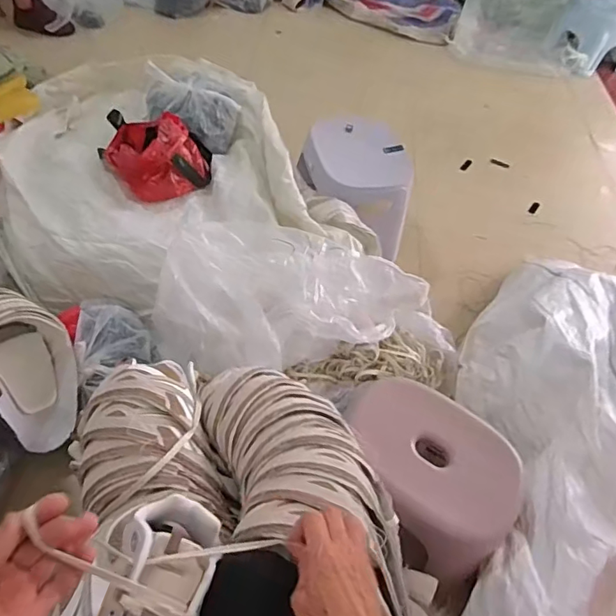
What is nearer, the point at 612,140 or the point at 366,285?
the point at 366,285

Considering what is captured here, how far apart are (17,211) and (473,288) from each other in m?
1.085

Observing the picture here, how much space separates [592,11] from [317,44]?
105.6 centimetres

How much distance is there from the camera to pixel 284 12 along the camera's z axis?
2.181 m

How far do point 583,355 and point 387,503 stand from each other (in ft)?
1.720

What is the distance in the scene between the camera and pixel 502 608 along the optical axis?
2.305 feet

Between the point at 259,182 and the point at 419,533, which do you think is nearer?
the point at 419,533

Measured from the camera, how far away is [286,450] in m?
0.578

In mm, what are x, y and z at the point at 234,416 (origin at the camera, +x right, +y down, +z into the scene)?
(-104, 148, 654)

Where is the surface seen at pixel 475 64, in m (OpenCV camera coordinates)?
(0.640, -0.961, 2.018)

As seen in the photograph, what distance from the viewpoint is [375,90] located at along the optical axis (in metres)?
2.106

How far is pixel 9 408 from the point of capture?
773mm

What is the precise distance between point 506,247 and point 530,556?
2.721 ft

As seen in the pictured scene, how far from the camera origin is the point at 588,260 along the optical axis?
54.43 inches

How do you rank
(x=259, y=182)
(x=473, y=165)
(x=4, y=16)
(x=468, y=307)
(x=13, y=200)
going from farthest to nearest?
(x=4, y=16) → (x=473, y=165) → (x=468, y=307) → (x=259, y=182) → (x=13, y=200)

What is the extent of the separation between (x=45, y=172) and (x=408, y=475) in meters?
0.977

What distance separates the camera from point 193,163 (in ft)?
3.541

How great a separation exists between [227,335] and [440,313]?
598 mm

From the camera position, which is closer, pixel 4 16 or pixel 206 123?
pixel 206 123

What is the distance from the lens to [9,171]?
0.989 metres

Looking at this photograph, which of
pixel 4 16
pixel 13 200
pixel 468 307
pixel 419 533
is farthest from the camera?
pixel 4 16

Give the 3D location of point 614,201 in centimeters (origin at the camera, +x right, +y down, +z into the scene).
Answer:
(90.2, -32.1, 159.5)

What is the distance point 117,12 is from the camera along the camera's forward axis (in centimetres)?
194.3
